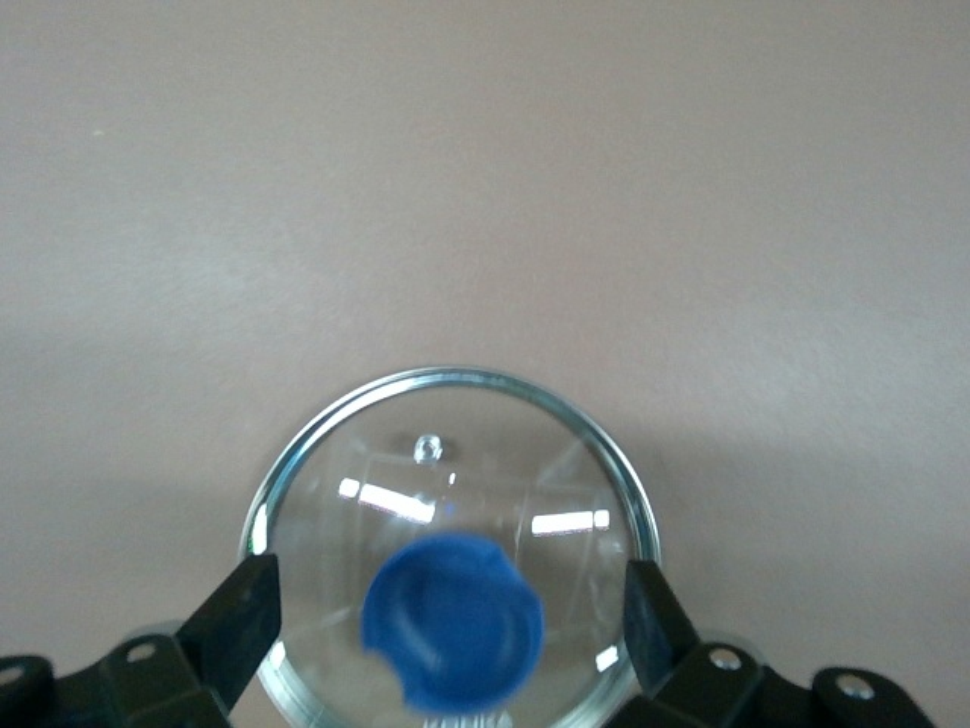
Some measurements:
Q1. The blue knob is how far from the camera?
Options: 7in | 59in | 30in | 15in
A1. 7in

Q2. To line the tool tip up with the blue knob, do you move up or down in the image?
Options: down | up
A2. down

